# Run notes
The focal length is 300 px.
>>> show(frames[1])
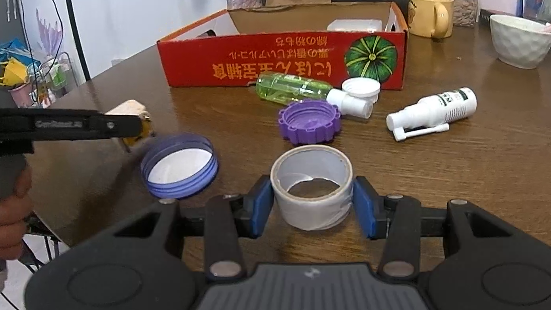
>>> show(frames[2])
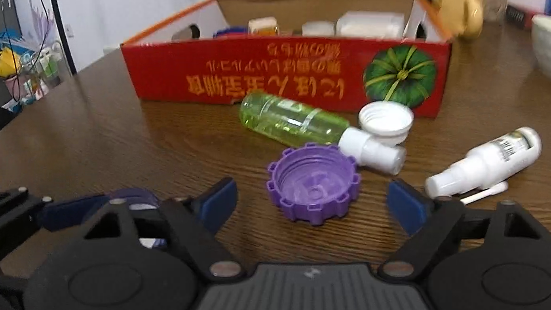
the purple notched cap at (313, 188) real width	1.9 inches
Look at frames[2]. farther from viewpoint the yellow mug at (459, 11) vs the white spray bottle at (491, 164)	the yellow mug
